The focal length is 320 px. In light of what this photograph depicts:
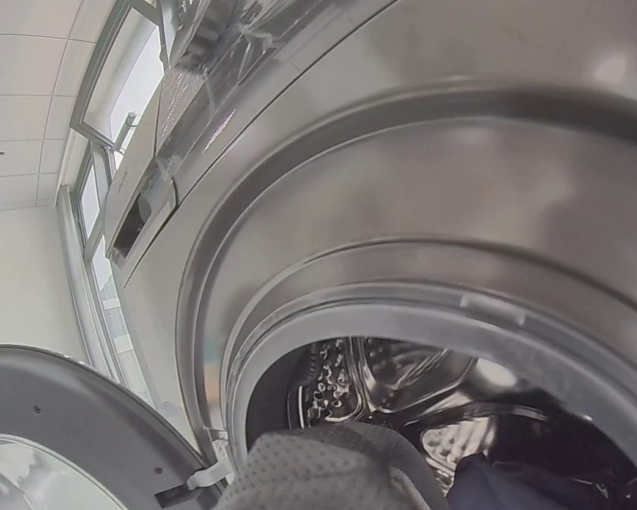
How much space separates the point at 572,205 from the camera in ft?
0.256

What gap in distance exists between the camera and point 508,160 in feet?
0.294

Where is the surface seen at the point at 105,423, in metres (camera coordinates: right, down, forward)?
(-0.192, 0.140, 0.230)

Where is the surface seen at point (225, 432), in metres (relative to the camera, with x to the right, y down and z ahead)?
(-0.089, 0.159, 0.259)

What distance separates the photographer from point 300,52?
12.8 cm

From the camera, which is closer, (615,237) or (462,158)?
(615,237)

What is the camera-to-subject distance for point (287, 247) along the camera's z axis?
0.166 m

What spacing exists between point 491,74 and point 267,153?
10.2 centimetres

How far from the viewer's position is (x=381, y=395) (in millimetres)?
483

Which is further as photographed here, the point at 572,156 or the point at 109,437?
the point at 109,437

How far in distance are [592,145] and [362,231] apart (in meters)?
0.090

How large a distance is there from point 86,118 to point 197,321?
10.615 feet

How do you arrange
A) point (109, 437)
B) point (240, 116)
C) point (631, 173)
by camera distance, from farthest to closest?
1. point (109, 437)
2. point (240, 116)
3. point (631, 173)

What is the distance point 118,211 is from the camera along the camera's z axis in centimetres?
29.8

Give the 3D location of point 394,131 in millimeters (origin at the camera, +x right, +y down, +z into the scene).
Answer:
(27, -47, 114)

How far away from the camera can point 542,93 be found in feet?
0.246

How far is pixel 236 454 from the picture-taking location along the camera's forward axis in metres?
0.233

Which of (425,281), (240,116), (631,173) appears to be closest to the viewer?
(631,173)

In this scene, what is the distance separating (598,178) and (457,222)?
0.048 meters

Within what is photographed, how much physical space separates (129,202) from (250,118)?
6.74 inches

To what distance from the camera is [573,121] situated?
2.85 inches

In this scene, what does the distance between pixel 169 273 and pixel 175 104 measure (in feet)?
0.409

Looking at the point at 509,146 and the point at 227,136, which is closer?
the point at 509,146
